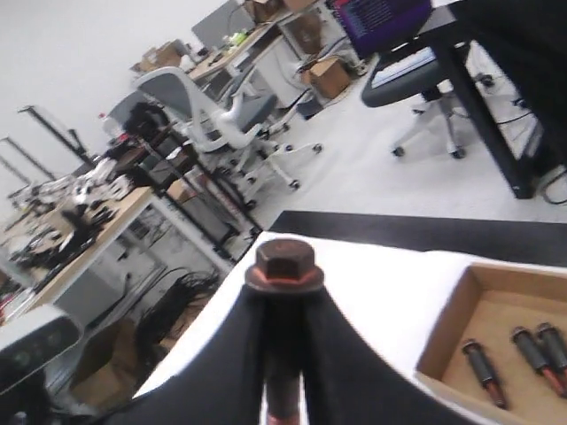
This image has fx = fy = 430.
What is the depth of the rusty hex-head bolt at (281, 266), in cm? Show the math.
Real size ≈ 1.6 cm
Edges: (252, 266), (316, 266)
Apparent size = 316 − 252 = 64 px
Distance = focal length × real size / apparent size = 430 × 1.6 / 64 = 10.8 cm
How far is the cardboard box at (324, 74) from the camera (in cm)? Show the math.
Real size ≈ 28.0 cm
Edges: (315, 64), (340, 92)
Apparent size = √((340 − 315)² + (92 − 64)²) = 38 px
Distance = focal length × real size / apparent size = 430 × 28.0 / 38 = 316.8 cm
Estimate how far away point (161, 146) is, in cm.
223.8
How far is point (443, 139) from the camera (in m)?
2.086
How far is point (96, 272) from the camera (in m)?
2.852
